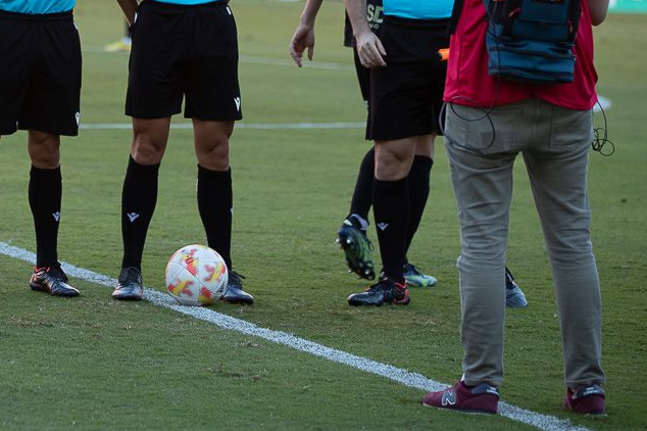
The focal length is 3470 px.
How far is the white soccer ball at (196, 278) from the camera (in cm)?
1463.3
